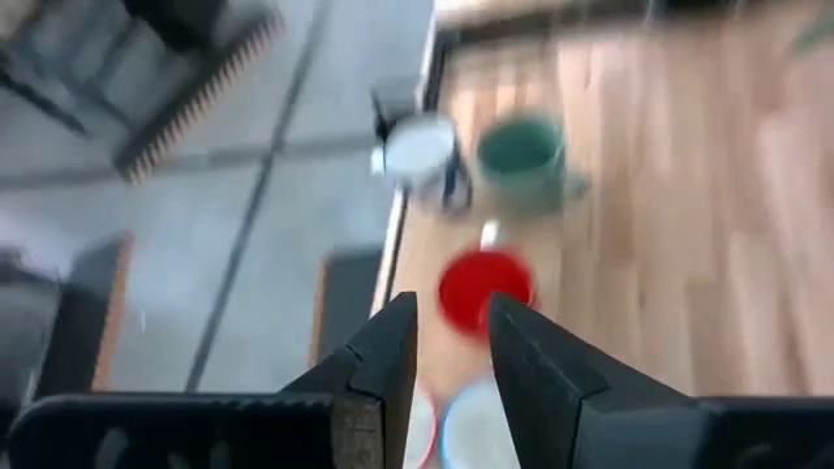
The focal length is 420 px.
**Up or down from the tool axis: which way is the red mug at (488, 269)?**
down

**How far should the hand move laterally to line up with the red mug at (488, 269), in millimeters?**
right by 52 mm

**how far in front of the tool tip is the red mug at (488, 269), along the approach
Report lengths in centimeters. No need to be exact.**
approximately 27 cm

